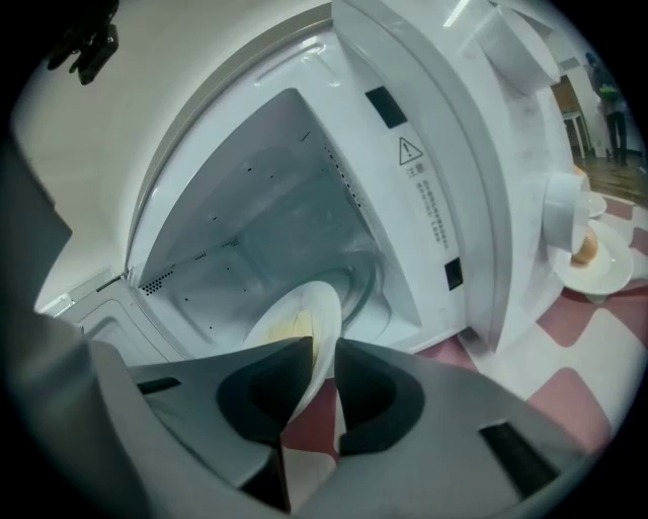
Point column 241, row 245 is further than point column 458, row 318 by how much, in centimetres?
Approximately 26.7cm.
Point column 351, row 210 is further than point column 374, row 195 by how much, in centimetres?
Approximately 24.1cm.
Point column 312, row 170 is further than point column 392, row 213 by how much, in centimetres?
Approximately 17.9cm.
